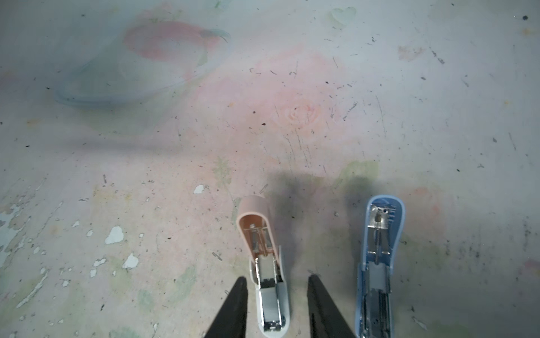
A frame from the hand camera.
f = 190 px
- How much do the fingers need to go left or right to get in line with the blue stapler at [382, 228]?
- Roughly 4 inches right for the blue stapler at [382, 228].
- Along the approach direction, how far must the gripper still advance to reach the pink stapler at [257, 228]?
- About 2 inches.
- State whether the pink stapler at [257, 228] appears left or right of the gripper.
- Should be left.
